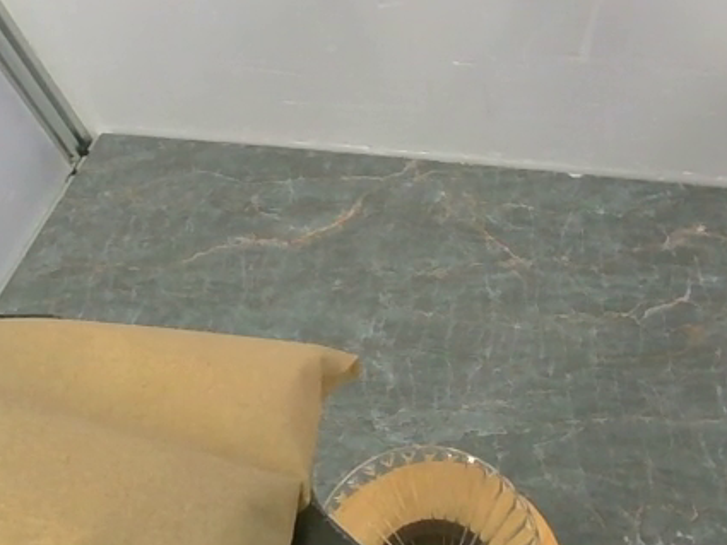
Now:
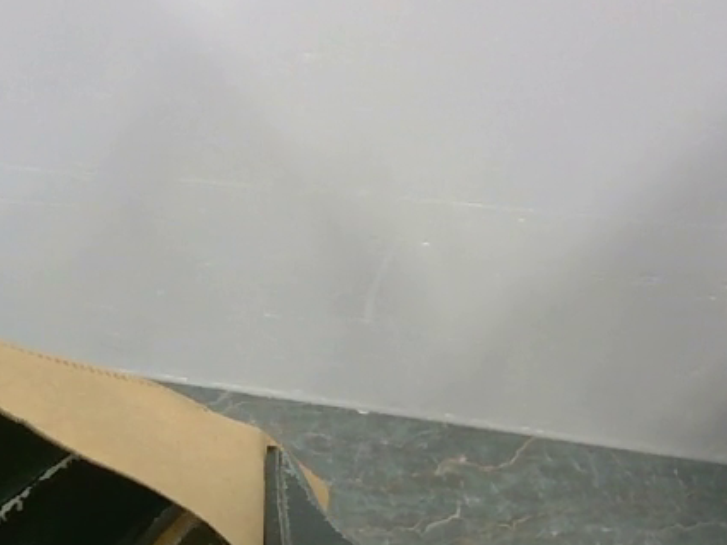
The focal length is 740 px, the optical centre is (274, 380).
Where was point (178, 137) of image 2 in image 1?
out of view
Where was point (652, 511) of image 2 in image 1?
out of view
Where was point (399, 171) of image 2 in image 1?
out of view
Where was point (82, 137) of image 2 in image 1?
out of view
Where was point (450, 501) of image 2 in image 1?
[679, 281]
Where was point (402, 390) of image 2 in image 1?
[627, 145]
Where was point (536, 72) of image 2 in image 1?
out of view
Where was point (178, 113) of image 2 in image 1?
out of view
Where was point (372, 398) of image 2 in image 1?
[587, 158]
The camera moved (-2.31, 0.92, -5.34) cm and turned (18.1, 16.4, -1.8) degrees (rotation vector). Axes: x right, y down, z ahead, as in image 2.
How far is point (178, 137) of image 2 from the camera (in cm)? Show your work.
Match in image 1: out of view, so can't triangulate
Depth: about 60.0 cm
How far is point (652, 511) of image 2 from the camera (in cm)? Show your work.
Match in image 1: out of view, so can't triangulate
Depth: about 63.6 cm
